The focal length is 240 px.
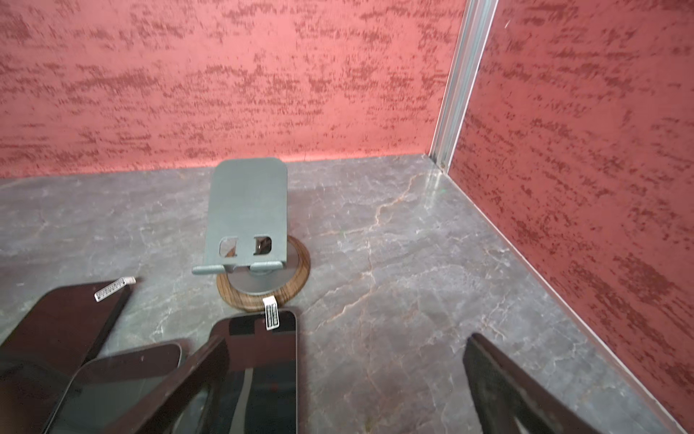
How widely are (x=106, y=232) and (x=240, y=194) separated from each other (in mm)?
215

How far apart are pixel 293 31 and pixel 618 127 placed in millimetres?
398

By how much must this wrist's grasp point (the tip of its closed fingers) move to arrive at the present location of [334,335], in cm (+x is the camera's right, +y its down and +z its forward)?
(-0.7, 5.0, 11.7)

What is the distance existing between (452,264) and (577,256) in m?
0.146

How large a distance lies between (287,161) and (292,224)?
0.191 meters

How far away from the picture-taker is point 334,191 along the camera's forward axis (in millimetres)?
373

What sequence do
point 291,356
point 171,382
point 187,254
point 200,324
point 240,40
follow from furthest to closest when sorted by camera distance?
point 240,40 → point 187,254 → point 200,324 → point 291,356 → point 171,382

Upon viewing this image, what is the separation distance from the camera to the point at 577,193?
27.1 centimetres

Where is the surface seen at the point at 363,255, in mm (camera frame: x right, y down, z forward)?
(23, 47, 279)

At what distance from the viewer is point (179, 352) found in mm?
188

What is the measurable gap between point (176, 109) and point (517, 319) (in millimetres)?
520

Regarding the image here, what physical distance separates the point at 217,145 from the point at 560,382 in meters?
0.518

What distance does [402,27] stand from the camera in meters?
0.380

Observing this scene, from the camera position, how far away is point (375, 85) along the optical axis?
422 mm

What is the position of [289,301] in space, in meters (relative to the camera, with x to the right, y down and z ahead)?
(-0.051, 0.081, 0.234)

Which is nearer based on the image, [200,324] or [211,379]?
[211,379]

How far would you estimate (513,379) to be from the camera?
6.9cm

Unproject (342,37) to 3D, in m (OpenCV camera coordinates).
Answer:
(0.000, -0.248, 0.373)

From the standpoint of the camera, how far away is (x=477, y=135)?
1.376 ft

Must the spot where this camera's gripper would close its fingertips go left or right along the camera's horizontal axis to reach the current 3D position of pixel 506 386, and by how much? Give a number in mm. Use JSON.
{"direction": "right", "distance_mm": 49}

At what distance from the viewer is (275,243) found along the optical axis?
20.6 cm

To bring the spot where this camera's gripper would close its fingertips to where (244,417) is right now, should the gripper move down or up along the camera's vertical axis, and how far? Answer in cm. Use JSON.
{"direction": "down", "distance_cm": 7.8}

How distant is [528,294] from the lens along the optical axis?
0.243 meters

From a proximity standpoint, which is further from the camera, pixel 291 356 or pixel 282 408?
pixel 291 356

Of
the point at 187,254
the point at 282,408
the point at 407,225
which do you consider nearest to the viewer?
the point at 282,408

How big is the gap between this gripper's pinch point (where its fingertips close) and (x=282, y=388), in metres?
0.113

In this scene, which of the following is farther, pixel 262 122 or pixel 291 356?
pixel 262 122
